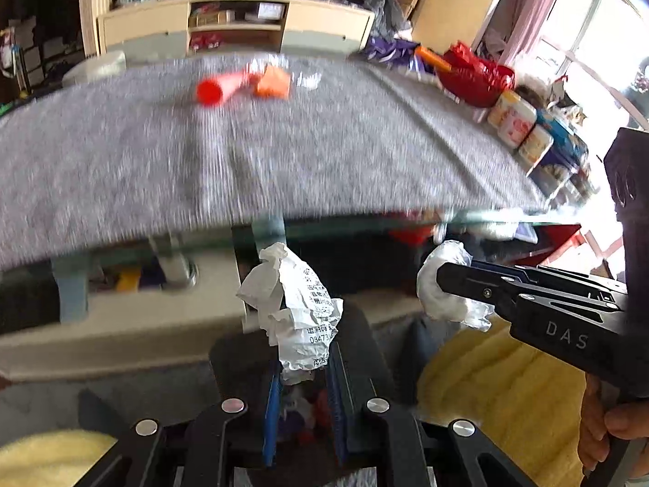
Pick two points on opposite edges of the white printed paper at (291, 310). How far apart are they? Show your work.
True size ≈ 3.2 cm
Edges: (260, 327), (327, 292)
Size in pixels = √((327 − 260)² + (327 − 292)²) = 76 px
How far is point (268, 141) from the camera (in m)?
0.239
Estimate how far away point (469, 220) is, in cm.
25.7
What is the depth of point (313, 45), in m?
1.164
